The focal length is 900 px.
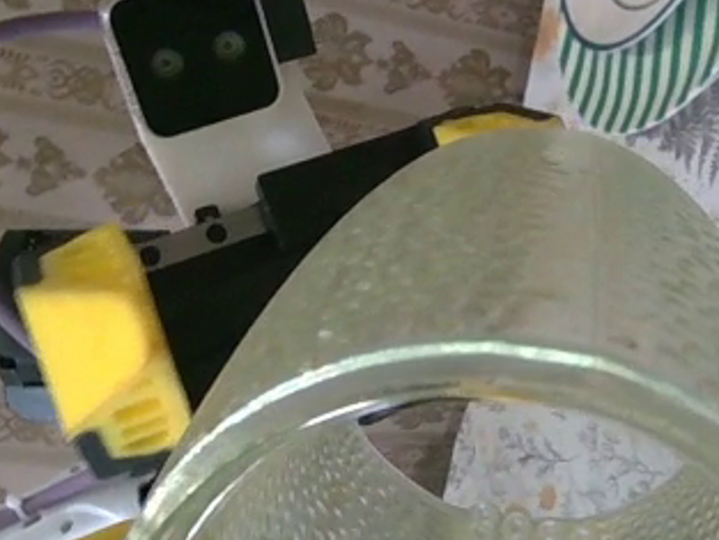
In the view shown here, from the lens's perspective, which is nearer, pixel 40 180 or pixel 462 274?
pixel 462 274

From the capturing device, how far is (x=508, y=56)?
823 mm

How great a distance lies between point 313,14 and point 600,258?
731 mm

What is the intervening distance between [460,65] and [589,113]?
252mm

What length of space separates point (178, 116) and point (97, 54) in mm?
520

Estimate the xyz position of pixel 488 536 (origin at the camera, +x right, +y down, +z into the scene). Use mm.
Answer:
(17, 35, 120)

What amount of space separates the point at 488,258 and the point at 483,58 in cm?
77.0

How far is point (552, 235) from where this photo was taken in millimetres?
85

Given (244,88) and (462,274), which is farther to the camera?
(244,88)

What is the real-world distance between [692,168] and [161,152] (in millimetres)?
346

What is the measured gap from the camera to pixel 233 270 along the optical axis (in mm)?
267

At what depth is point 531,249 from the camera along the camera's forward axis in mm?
81

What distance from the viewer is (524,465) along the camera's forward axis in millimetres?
661

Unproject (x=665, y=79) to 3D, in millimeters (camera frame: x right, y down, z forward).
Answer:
(180, -112, 506)

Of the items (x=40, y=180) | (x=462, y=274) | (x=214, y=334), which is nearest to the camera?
(x=462, y=274)

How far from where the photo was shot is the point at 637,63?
21.11 inches

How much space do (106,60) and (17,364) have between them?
17.75 inches

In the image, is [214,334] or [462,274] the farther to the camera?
[214,334]

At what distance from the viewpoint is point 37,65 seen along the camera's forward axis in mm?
737

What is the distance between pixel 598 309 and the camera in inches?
2.74

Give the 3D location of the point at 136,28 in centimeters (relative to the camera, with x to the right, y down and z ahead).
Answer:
(-6.1, -6.7, 25.5)

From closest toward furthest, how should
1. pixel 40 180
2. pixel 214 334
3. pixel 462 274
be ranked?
pixel 462 274 → pixel 214 334 → pixel 40 180

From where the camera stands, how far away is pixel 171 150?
10.53 inches
